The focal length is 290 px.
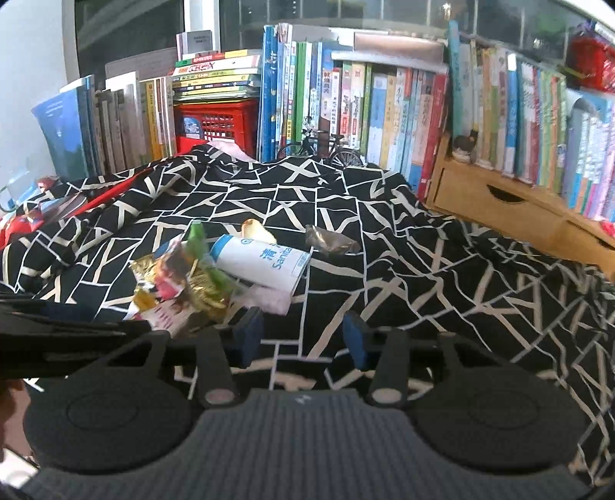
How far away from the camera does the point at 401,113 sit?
0.443 m

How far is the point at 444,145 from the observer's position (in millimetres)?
403

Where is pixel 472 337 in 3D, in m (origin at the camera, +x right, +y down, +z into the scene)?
(0.179, 0.098, 0.258)

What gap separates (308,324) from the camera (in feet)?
0.910

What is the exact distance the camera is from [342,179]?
0.474m

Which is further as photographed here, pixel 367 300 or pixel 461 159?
pixel 461 159

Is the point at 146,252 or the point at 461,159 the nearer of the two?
the point at 146,252

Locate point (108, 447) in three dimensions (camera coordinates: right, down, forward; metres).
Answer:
(-0.037, 0.038, 0.034)

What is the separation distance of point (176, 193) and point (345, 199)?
0.988 feet

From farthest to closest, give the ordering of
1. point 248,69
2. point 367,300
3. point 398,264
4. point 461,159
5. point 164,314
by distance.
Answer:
point 248,69 > point 461,159 > point 398,264 > point 367,300 > point 164,314

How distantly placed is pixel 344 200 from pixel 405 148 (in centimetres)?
15.2

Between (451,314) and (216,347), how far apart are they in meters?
0.285

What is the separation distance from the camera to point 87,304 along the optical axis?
0.281 meters

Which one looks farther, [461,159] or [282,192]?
[282,192]

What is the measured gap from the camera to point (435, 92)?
37.1cm

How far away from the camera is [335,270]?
13.03 inches

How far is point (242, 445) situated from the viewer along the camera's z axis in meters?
0.042

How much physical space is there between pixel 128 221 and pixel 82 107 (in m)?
0.237

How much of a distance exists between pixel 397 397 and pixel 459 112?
19.15 inches

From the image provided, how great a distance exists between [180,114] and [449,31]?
60.4cm

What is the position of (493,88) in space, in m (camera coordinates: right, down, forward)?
(0.316, -0.263, 0.348)

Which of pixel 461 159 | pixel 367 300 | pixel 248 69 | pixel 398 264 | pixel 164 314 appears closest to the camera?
pixel 164 314

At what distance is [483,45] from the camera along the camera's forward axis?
1.053ft
